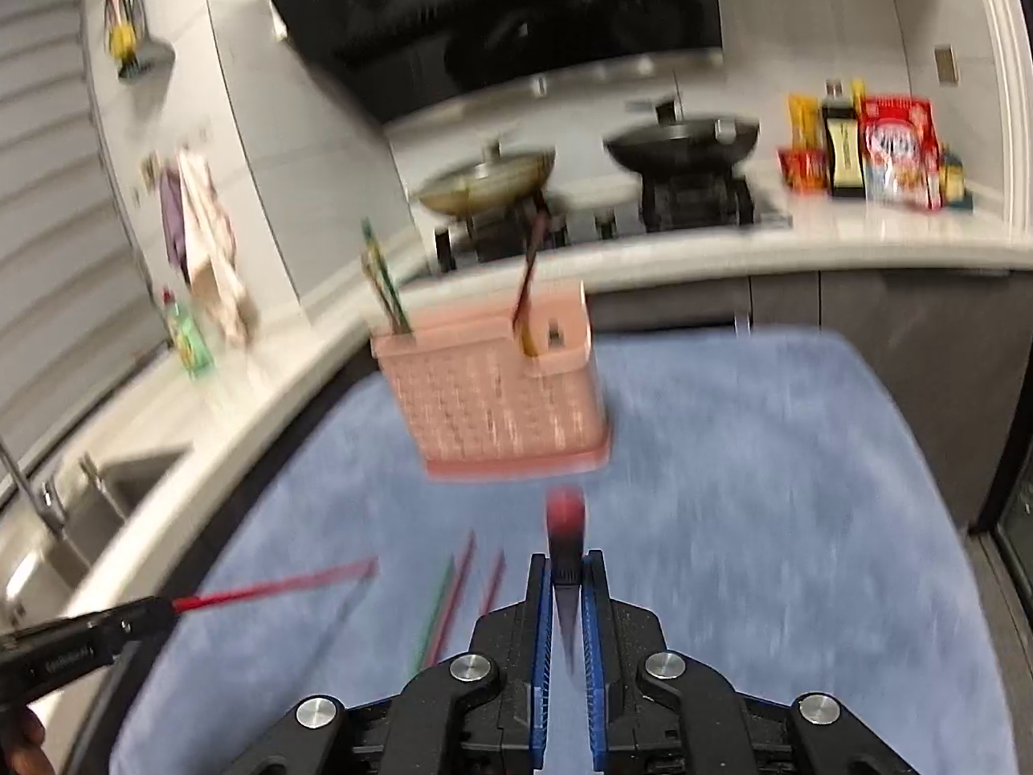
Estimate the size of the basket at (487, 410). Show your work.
Real size ≈ 16.2 cm
Edge pixels: (474, 303), (506, 476)
Size in the image = √((506 − 474)² + (476 − 303)²) = 176 px
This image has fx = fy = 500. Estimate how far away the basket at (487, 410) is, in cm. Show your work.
Distance from the camera = focal length × real size / size in the image = 500 × 16.2 / 176 = 46.0 cm
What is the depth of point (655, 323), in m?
0.798
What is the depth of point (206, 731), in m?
0.276
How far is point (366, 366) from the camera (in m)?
0.870
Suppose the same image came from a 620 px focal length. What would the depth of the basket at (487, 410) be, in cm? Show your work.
Distance from the camera = focal length × real size / size in the image = 620 × 16.2 / 176 = 57.1 cm
